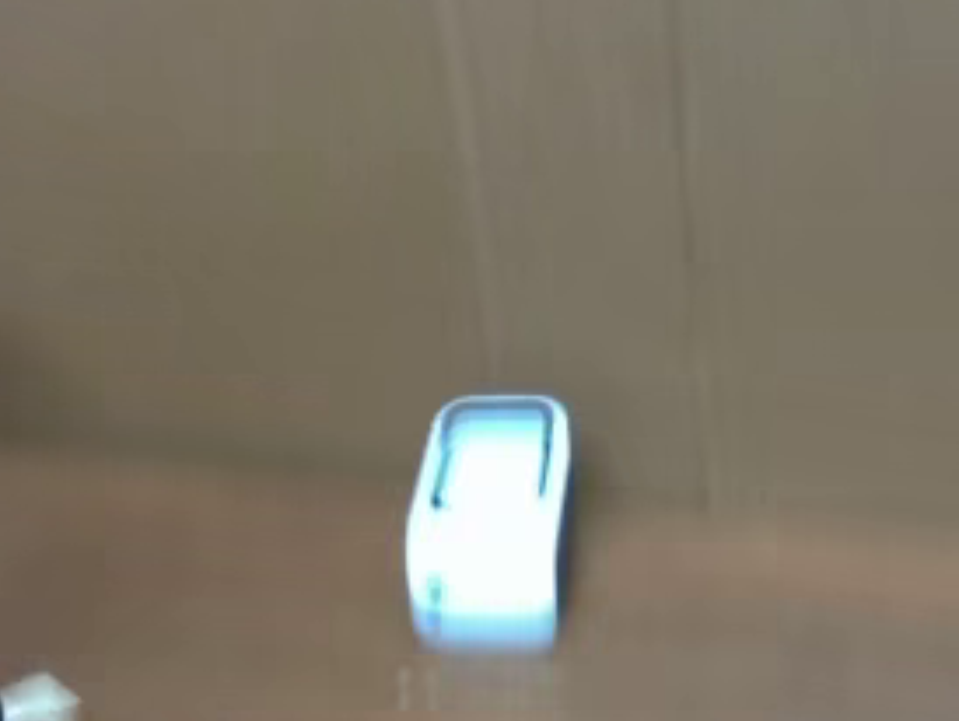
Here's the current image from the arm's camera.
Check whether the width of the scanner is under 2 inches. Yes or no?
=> no
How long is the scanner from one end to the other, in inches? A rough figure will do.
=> 6 inches
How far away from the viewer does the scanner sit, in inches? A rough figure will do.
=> 26 inches
